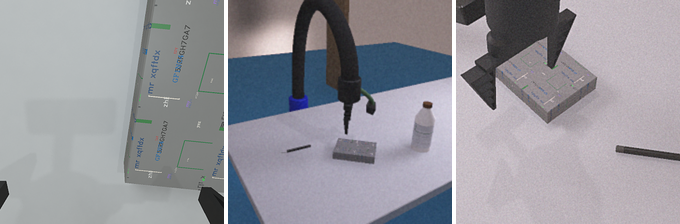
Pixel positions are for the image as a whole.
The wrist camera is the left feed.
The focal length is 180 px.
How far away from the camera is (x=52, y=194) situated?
0.565 ft

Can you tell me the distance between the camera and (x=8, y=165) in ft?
0.53

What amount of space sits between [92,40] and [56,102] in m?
0.05

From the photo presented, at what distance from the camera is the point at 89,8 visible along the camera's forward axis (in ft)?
0.38

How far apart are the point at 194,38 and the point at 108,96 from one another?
6.6 centimetres

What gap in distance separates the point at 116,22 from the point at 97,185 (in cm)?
13.5

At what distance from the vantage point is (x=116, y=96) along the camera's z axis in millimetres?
136

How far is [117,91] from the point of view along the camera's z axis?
5.29 inches

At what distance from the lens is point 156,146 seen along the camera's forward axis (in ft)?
0.40

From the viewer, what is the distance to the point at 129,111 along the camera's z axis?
0.14 meters

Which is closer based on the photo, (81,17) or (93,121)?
(81,17)

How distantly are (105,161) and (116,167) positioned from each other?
0.01m

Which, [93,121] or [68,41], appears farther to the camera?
[93,121]

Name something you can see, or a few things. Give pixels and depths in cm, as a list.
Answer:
- box [197,96]: 10.8 cm

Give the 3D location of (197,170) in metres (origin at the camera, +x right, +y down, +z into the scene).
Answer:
(0.058, 0.040, 0.127)

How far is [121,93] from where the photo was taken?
0.441 feet

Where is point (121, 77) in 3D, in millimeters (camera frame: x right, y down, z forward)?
(6, -24, 131)
